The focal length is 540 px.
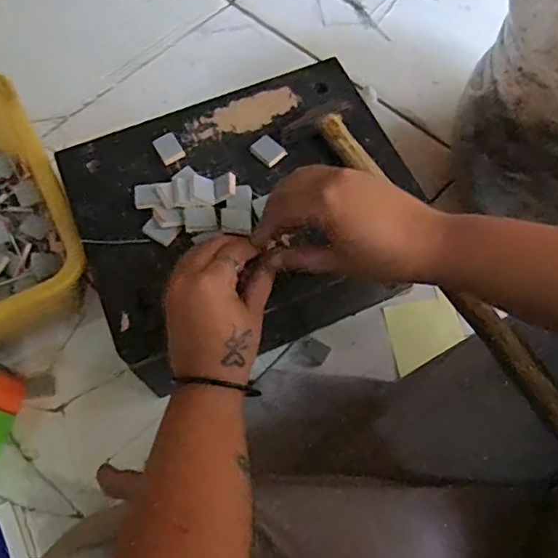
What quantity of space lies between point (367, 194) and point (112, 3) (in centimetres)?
61.5

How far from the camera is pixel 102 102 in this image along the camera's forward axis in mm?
681

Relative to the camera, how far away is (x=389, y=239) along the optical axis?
12.65 inches

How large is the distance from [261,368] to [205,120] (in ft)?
0.793

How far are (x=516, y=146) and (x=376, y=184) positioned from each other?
20.4 centimetres

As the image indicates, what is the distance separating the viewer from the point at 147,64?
70.5 cm

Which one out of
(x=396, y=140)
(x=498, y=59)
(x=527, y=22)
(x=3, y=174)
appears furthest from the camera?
(x=396, y=140)

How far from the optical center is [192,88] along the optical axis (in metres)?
0.664

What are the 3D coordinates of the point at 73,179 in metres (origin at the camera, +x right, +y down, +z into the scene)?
(-0.176, -0.086, 0.464)

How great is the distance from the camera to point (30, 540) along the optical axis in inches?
18.81

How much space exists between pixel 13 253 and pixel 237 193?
0.237 meters

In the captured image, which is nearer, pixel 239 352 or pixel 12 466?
pixel 239 352

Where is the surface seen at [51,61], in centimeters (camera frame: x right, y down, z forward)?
(-30.2, -28.8, 72.0)

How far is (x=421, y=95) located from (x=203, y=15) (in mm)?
322

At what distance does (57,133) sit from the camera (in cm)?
66.0

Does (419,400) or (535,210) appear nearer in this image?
(419,400)

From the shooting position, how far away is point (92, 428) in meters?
0.512

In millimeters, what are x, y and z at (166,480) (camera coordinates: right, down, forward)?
(-61, 109, 290)

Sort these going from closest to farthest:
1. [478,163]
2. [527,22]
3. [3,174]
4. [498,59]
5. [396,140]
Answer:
[527,22]
[498,59]
[478,163]
[3,174]
[396,140]

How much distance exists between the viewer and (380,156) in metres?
0.472

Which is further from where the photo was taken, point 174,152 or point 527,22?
point 174,152

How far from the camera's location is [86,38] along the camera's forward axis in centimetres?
73.8

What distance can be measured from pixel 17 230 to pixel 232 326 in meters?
0.300
